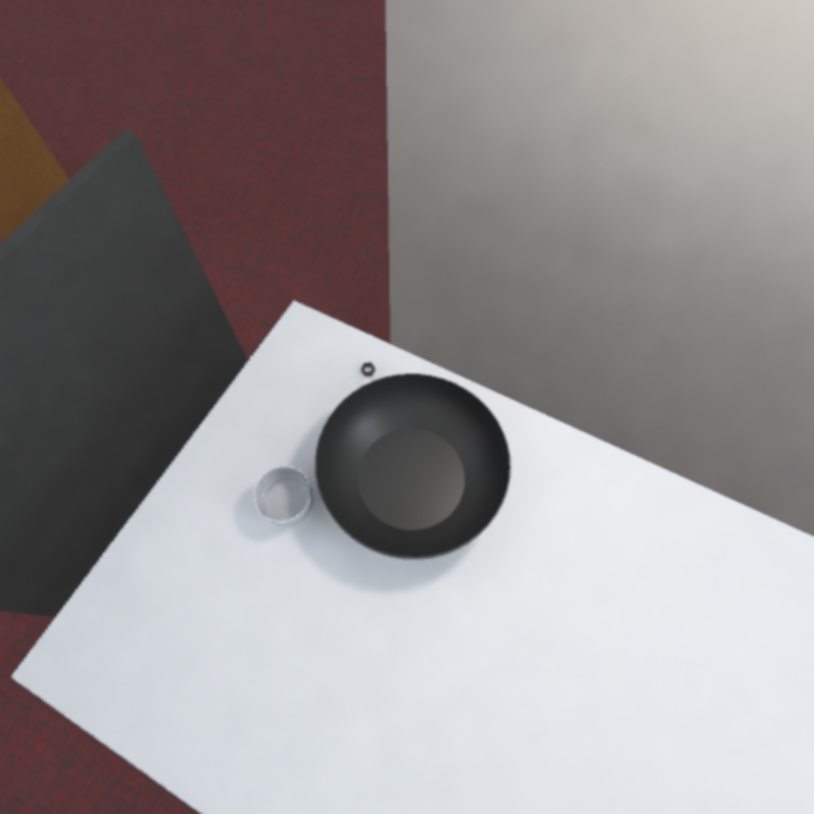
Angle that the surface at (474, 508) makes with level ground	42°
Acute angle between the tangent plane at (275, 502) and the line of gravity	89°
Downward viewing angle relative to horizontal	64°
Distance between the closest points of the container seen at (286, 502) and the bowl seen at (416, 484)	13 millimetres
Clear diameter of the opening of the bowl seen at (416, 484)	238 millimetres
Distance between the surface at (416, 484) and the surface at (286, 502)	174 millimetres
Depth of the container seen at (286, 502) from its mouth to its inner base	42 millimetres
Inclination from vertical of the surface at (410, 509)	90°
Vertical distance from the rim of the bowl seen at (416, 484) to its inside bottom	71 millimetres
